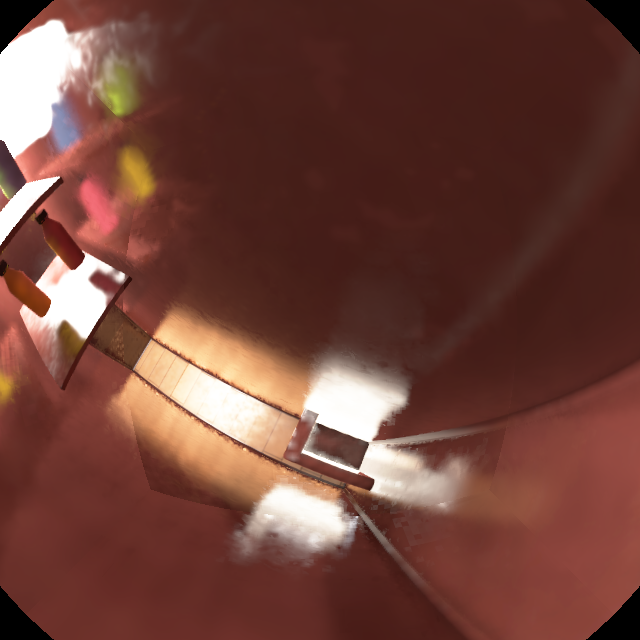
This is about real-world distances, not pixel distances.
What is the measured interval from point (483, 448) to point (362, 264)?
1.191 ft

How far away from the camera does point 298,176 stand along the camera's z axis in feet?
0.412

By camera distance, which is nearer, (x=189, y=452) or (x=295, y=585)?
(x=295, y=585)

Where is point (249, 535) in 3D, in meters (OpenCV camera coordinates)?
(-0.107, 0.327, 0.271)

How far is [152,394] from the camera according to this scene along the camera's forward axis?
112.4cm

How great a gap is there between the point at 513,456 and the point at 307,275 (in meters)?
0.345

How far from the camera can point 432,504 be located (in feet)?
1.159

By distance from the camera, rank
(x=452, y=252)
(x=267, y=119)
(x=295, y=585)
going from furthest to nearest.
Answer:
(x=295, y=585) → (x=452, y=252) → (x=267, y=119)

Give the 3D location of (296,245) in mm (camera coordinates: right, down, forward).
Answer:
(-17, -54, 178)

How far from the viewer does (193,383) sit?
4.770 feet

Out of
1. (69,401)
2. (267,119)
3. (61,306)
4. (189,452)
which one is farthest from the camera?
(189,452)

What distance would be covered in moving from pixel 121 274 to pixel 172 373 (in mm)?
1333

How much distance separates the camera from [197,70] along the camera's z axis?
0.075 meters

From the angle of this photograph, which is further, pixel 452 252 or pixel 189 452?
pixel 189 452

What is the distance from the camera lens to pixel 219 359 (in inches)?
31.23

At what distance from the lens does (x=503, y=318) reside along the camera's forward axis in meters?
0.145

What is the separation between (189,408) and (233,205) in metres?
1.568

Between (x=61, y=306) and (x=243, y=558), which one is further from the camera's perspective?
(x=61, y=306)

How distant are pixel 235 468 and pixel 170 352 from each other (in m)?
1.205

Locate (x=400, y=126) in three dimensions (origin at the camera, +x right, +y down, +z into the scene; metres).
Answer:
(0.035, -0.083, 0.081)

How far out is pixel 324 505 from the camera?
0.662 metres

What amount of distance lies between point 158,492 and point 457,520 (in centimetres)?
45.4

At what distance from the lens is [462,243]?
0.118m
